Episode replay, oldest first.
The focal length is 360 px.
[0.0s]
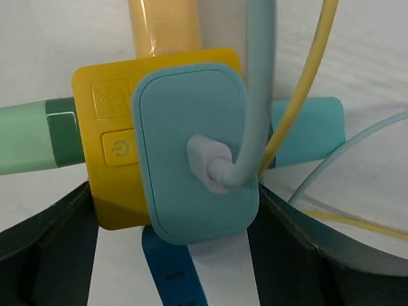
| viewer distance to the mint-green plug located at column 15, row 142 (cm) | 13 |
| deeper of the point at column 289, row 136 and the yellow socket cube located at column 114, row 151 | point at column 289, row 136 |
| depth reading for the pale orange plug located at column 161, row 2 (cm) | 13 |
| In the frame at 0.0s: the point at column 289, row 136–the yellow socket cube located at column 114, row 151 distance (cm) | 7 |
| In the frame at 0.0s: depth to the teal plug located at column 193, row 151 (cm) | 11 |
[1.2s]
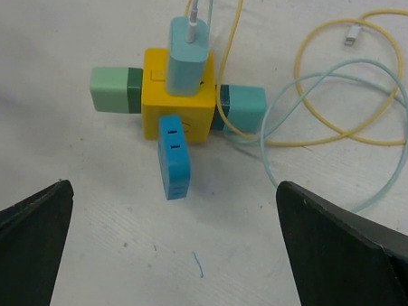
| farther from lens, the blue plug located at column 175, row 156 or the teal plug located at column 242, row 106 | teal plug |
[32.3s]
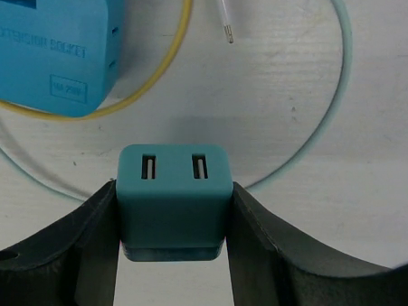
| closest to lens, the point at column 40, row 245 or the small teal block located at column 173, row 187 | point at column 40, row 245 |
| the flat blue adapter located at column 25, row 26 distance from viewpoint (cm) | 11 |
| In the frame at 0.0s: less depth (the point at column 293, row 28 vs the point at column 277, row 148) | point at column 277, row 148 |
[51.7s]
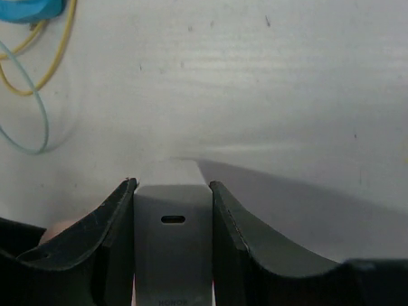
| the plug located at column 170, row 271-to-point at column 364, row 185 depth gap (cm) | 2 |
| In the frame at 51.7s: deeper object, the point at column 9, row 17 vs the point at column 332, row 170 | point at column 9, row 17 |
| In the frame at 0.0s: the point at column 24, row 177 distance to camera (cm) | 22 |
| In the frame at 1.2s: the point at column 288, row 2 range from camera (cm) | 35 |
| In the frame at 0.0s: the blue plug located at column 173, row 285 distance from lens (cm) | 14 |
